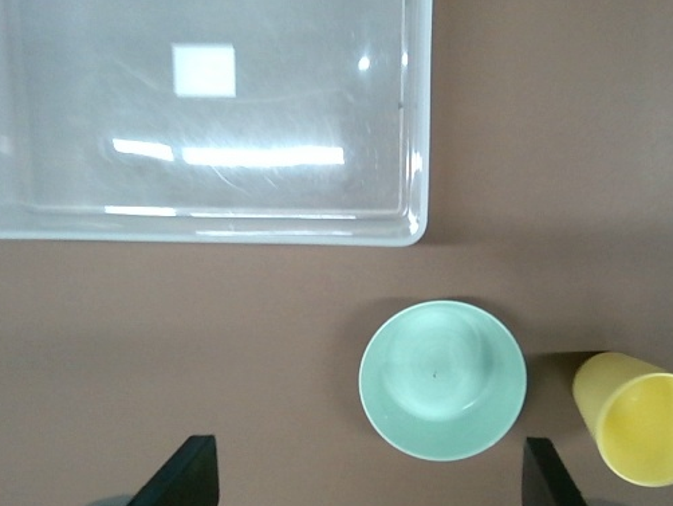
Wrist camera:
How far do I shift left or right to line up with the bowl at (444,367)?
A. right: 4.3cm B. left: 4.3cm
A.
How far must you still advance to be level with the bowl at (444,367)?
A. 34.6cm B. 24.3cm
B.
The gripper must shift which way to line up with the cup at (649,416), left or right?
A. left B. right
B.
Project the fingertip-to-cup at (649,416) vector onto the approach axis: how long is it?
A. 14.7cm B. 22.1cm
B.
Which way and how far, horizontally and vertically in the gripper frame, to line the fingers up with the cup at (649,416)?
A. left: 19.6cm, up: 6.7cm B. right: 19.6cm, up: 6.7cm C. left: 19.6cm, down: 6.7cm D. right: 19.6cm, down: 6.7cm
D.
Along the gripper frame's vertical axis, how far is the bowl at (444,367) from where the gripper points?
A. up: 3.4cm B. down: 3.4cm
B.
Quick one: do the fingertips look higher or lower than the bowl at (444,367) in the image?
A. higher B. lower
B.
